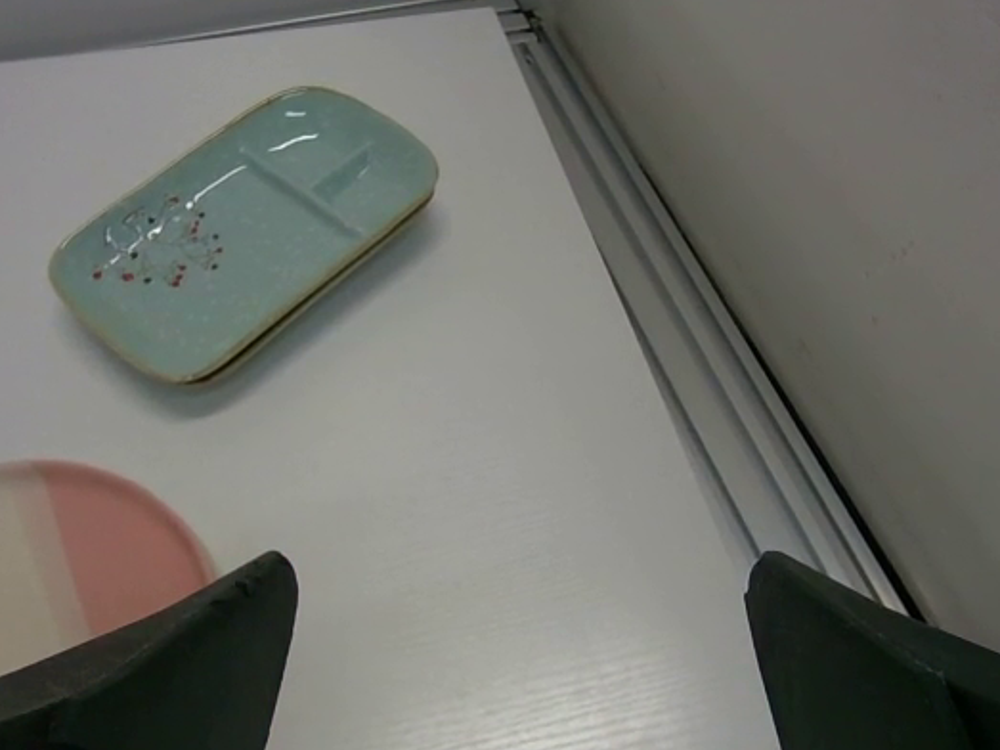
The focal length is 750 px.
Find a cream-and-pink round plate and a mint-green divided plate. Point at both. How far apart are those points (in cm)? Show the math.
Cream-and-pink round plate: pixel (81, 544), depth ≈ 35.8 cm
Mint-green divided plate: pixel (245, 230), depth ≈ 45.2 cm
Difference across the image ≈ 18.4 cm
Depth difference = 45.2 − 35.8 = 9.4 cm
Total distance = √(difference across the image² + depth difference²) = √(18.4² + 9.4²) = 20.7 cm
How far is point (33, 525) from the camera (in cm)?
36.2
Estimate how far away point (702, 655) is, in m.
0.364
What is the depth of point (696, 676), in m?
0.359
